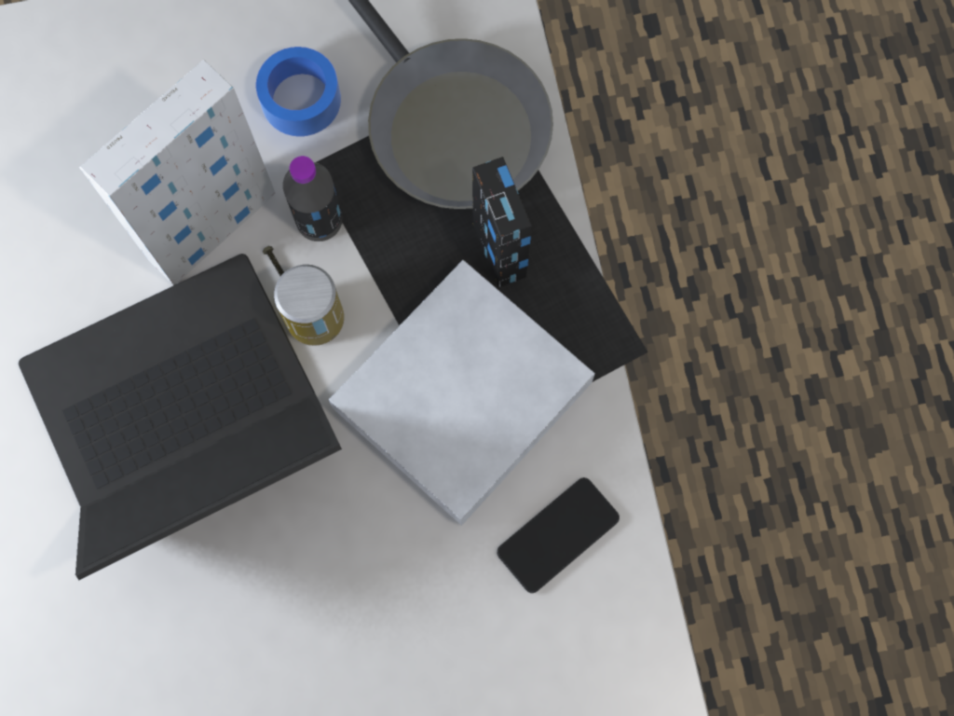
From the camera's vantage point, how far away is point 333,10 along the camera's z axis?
70.21 inches

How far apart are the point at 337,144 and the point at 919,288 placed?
1.35 m

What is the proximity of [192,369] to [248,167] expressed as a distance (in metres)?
0.26

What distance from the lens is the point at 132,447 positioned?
161.5 cm

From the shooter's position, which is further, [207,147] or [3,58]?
[3,58]

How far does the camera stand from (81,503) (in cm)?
159.8

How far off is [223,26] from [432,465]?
68.3cm

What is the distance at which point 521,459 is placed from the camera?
63.38 inches

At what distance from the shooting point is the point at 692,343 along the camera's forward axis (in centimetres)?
253.0

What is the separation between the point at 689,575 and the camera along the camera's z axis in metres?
2.42

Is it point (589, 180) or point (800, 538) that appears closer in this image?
point (800, 538)

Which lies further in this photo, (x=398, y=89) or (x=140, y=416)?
(x=398, y=89)

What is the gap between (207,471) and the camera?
1535 mm

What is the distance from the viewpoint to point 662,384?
2509mm

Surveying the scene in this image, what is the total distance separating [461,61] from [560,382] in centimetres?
46.7

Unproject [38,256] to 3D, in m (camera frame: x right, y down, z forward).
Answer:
(-0.569, -0.131, 1.693)

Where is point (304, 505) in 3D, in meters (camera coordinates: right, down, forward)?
(-0.213, 0.182, 1.609)
